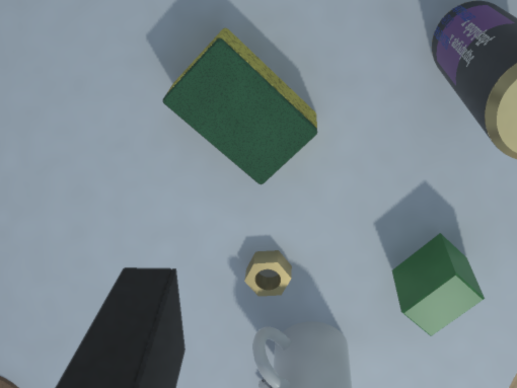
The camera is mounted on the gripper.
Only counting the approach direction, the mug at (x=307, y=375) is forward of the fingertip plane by 23 cm.
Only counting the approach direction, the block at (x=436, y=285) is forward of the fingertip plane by 23 cm.
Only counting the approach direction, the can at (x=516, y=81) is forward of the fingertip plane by 15 cm.
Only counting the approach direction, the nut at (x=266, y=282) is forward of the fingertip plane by 28 cm.
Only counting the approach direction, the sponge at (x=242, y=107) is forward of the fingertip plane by 25 cm.
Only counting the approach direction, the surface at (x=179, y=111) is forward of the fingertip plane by 25 cm.
